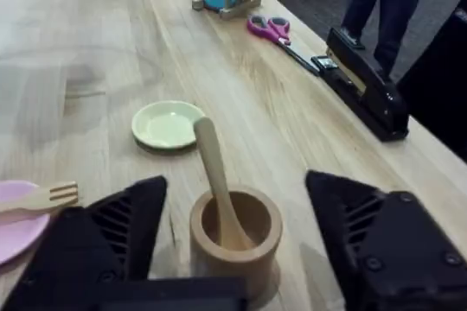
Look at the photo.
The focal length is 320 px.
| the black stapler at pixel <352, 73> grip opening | 5.7 cm |
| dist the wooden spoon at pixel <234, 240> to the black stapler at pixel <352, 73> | 28.9 cm |
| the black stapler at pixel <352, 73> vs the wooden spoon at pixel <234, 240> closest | the wooden spoon |
